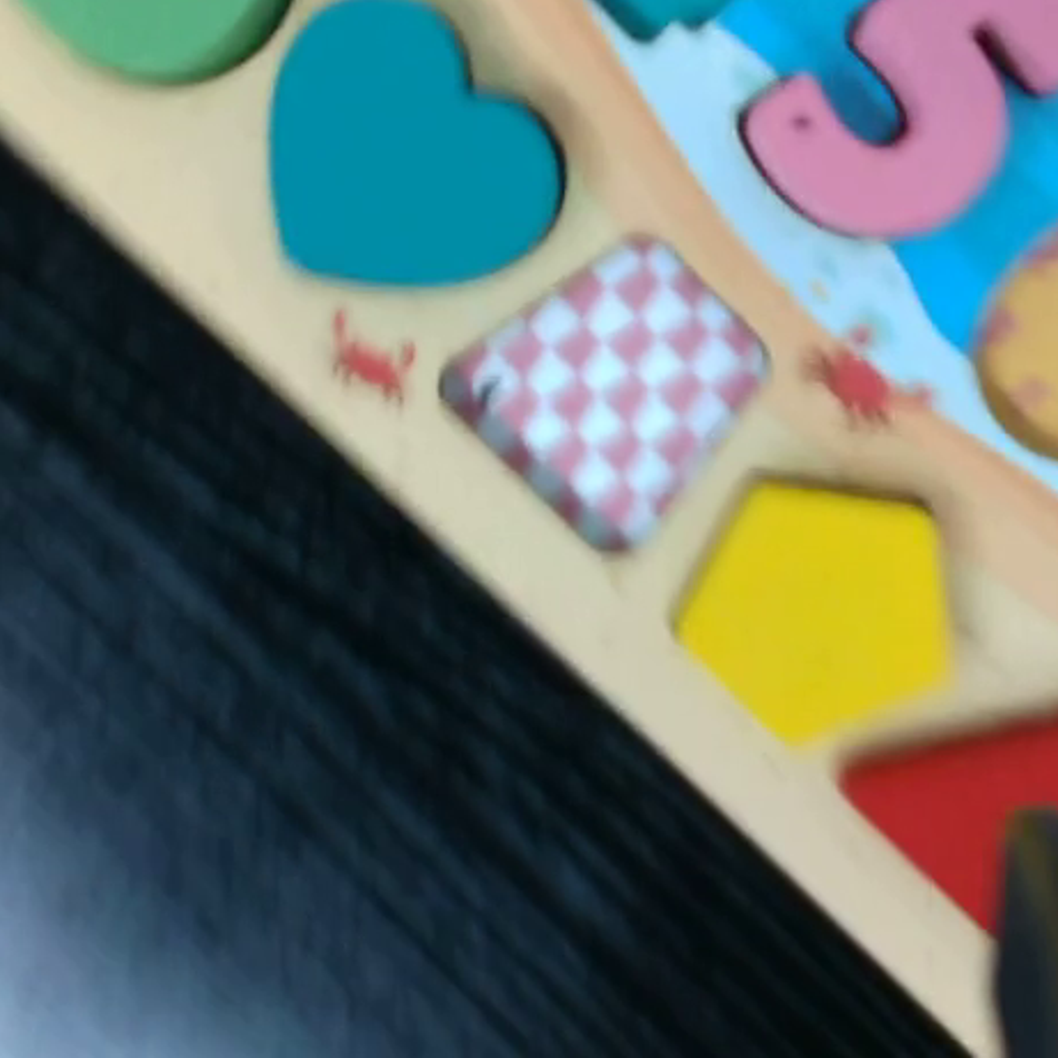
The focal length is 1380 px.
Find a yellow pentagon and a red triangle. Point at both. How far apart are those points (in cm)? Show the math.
Yellow pentagon: at (820, 611), depth ≈ 18.7 cm
Red triangle: at (971, 795), depth ≈ 19.2 cm
Offset in the image plane ≈ 3.3 cm
Depth offset = 19.2 - 18.7 = 0.5 cm
Total distance = √(offset in the image plane² + depth offset²) = √(3.3² + 0.5²) = 3.3 cm
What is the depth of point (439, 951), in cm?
19.8
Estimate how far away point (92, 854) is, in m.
0.195
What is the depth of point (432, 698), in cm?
19.3
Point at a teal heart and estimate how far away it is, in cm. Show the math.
Pixel: (405, 152)
Opposite edges: (269, 139), (556, 139)
Size in the image = 556 - 269 = 287 px
Real size ≈ 3.6 cm
Depth = focal length × real size / size in the image = 1380 × 3.6 / 287 = 17.3 cm
